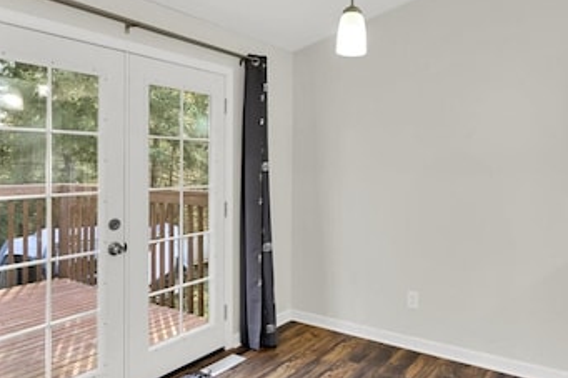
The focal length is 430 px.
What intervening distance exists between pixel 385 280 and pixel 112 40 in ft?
7.91

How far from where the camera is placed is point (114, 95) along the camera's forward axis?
2.48 m

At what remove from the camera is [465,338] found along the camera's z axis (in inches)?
113

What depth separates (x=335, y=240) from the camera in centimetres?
348

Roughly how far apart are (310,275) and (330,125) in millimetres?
1272

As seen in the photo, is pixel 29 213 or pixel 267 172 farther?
pixel 267 172

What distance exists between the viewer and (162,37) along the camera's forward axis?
106 inches

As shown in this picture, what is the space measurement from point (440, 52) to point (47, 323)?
283cm

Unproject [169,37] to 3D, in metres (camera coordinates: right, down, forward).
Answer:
(-0.68, -0.95, 2.71)

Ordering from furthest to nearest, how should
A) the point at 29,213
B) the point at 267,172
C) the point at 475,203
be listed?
the point at 267,172
the point at 475,203
the point at 29,213

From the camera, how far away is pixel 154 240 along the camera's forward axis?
2.77 meters

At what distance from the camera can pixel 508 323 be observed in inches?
105

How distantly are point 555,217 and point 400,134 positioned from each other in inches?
46.3

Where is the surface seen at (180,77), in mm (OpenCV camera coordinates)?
(-630, -723, 2800)

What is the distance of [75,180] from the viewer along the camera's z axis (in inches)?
93.5

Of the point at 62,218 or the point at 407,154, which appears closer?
the point at 62,218

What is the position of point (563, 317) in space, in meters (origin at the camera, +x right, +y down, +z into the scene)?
(1.74, 0.79, 2.46)

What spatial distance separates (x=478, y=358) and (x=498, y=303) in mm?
415

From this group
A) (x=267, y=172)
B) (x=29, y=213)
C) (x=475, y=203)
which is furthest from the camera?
(x=267, y=172)

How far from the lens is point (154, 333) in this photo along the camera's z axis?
2.81m

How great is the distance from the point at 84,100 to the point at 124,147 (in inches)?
12.5

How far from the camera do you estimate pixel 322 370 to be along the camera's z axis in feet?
9.48

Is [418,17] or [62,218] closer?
[62,218]
